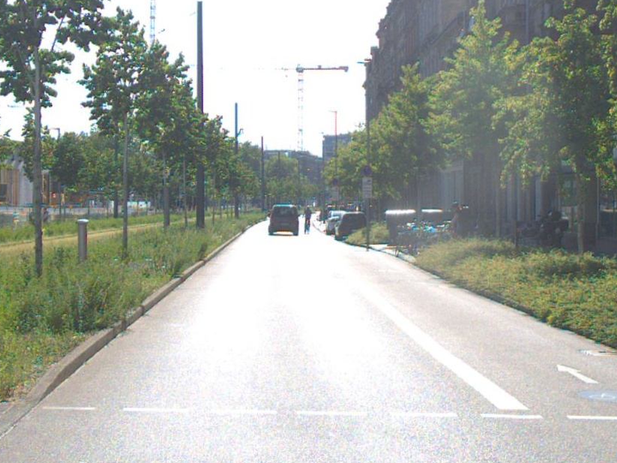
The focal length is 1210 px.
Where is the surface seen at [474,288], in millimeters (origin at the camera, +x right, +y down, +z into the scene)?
(3491, 1140, 25528)

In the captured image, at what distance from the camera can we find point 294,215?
2934 inches

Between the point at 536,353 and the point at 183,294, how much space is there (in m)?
9.34

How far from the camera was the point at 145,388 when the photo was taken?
10502 mm

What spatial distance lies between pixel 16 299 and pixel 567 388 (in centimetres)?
709

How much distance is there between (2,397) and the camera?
32.1 ft

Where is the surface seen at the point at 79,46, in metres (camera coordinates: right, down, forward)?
(-3.03, -2.32, 15.93)

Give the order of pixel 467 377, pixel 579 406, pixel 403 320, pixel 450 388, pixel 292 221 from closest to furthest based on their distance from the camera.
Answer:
pixel 579 406, pixel 450 388, pixel 467 377, pixel 403 320, pixel 292 221

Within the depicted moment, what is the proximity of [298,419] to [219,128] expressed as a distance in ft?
157

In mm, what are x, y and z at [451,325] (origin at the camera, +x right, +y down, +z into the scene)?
(2049, 1277, 17345)

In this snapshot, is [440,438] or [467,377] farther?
[467,377]

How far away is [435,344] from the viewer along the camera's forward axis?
1474 centimetres

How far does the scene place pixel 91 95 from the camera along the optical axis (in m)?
26.4

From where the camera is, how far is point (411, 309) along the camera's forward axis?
20.2 metres

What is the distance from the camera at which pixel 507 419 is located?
931 centimetres

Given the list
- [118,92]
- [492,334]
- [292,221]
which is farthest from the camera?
[292,221]

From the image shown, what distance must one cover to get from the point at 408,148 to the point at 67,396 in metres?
45.1

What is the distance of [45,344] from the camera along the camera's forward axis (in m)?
12.4

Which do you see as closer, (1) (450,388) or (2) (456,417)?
(2) (456,417)

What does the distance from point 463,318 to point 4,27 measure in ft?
26.1

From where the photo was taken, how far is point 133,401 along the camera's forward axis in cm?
983

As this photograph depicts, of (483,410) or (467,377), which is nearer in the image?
(483,410)

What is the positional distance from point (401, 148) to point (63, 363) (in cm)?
4644
